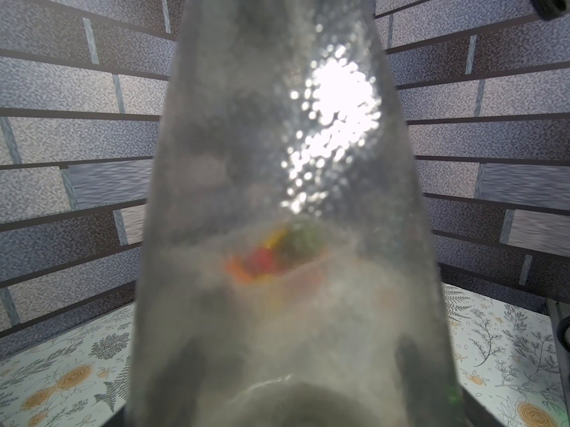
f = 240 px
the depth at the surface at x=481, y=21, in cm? 48.4 cm
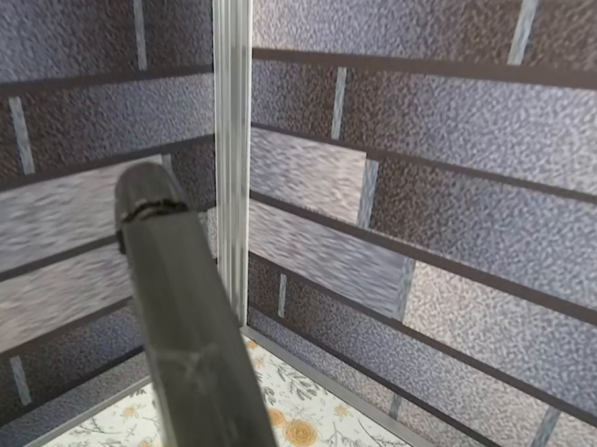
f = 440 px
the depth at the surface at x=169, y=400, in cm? 6.1 cm
